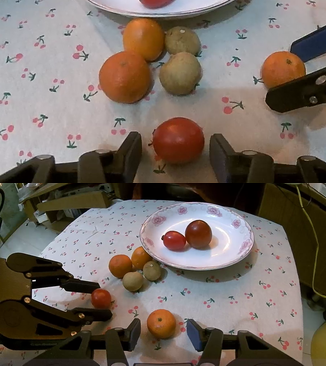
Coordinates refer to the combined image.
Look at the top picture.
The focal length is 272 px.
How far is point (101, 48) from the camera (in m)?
0.22
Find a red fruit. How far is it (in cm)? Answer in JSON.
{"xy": [178, 140], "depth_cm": 14.4}
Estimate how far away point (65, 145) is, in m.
0.17
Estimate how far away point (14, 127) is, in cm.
17.7
